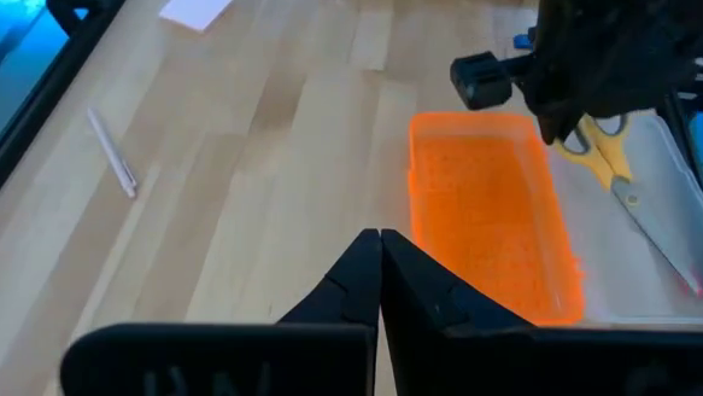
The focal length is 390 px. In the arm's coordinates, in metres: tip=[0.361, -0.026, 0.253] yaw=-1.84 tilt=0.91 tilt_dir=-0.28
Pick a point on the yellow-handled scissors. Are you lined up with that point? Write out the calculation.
Yellow-handled scissors: at (601, 156)
Spot straight below the gripper: (351, 369)
Error right in the image: about 0.218 m
Error up in the image: about 0.159 m
Image right, in the arm's axes = (cos(yaw), sin(yaw)) = (cos(-1.84), sin(-1.84)) = (-0.266, -0.964)
Image up, in the arm's axes = (-sin(yaw), cos(yaw)) = (0.964, -0.266)
Move = error right * image right + error up * image up = 0.218 * (-0.266, -0.964) + 0.159 * (0.964, -0.266) = (0.095, -0.252) m
Goal = tip + move = (0.361, -0.026) + (0.095, -0.252) = (0.456, -0.278) m
Distance to move = sqrt(0.095^2 + (-0.252)^2) = 0.269 m
Lined up (within 0.02 m)? 0.269 >= 0.02, so no
